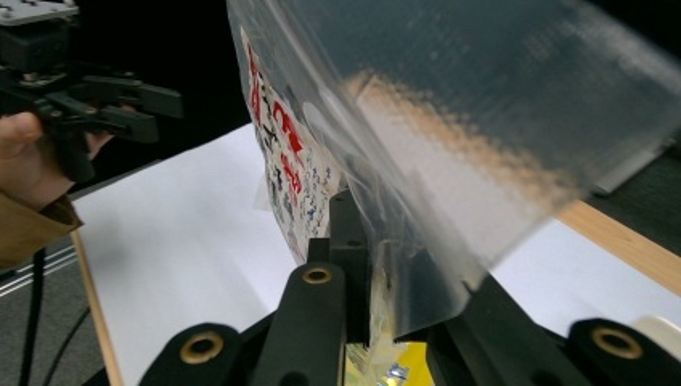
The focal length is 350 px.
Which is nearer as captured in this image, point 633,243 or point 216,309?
point 216,309

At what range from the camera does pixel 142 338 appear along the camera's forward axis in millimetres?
368

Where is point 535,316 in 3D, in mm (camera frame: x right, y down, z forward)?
(206, 129, 365)

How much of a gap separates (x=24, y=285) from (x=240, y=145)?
1124mm

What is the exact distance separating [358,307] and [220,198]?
45.5 centimetres

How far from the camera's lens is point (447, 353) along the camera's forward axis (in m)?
0.068

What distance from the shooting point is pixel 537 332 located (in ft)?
0.186

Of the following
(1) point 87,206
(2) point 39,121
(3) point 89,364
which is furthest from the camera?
(3) point 89,364

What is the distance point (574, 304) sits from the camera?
371 millimetres

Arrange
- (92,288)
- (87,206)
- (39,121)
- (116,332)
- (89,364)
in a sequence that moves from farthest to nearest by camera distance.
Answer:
(89,364)
(87,206)
(92,288)
(116,332)
(39,121)

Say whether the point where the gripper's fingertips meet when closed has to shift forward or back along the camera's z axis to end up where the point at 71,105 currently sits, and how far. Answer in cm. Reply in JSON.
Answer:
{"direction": "forward", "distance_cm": 16.4}

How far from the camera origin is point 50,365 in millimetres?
1013

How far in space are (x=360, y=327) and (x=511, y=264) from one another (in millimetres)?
387

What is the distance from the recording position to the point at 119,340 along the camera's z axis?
14.48 inches

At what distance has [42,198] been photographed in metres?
0.329

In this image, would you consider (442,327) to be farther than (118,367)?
No

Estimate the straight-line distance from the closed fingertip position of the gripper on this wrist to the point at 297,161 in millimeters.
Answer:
52

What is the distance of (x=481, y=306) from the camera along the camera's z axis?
0.063m

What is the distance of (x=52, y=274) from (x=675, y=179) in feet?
7.918

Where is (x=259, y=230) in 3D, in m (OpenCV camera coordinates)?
(-0.105, 0.049, 0.457)

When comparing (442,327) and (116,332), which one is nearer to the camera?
(442,327)

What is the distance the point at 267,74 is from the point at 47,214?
13.05 inches

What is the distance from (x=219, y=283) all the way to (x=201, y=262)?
0.040 metres

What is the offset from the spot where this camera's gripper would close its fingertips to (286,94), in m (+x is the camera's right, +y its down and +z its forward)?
(-0.029, -0.044, 0.021)

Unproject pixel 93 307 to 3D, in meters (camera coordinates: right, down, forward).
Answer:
(-0.281, 0.131, 0.396)

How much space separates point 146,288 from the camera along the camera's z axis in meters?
0.407

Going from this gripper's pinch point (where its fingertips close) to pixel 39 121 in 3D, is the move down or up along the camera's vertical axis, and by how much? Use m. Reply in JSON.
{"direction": "up", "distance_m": 0.063}
